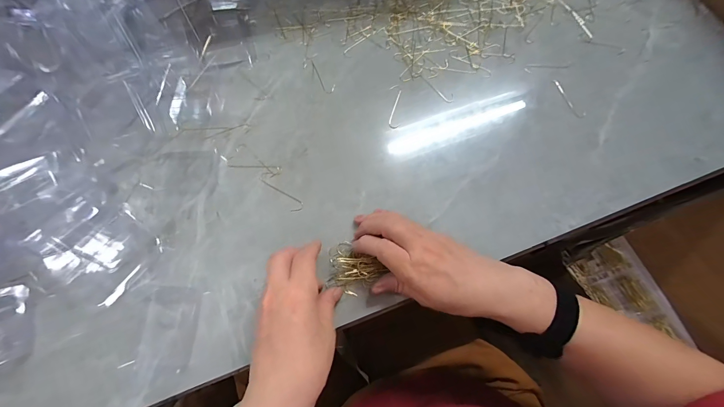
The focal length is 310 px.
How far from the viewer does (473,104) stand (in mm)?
405

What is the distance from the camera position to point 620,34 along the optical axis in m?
0.465

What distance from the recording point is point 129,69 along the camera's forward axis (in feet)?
1.187

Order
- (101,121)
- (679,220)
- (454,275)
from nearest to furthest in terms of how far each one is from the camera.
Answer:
1. (454,275)
2. (101,121)
3. (679,220)

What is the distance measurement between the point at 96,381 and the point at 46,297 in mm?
101

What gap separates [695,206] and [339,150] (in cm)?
63.9

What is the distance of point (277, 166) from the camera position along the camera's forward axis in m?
0.367

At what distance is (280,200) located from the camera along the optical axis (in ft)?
1.156

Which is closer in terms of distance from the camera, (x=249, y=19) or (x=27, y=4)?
(x=27, y=4)

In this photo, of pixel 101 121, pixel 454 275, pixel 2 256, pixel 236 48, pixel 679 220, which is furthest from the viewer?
pixel 679 220

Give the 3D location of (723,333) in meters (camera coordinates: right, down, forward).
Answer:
(0.677, 0.244, 0.586)

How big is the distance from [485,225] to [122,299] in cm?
38.6

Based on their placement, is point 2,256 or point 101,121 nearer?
point 2,256

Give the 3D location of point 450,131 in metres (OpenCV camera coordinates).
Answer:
(0.110, -0.090, 0.390)

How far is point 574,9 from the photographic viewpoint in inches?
18.48

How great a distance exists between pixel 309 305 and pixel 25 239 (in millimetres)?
315

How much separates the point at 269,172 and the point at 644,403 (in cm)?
42.4

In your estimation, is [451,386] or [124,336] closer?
[124,336]

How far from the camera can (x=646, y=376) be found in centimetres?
27.0

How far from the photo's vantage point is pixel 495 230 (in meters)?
0.344

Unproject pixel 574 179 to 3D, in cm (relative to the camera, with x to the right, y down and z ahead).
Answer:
(25.3, -2.8, 37.2)

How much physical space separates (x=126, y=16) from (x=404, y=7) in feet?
1.158

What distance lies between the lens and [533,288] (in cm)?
27.8
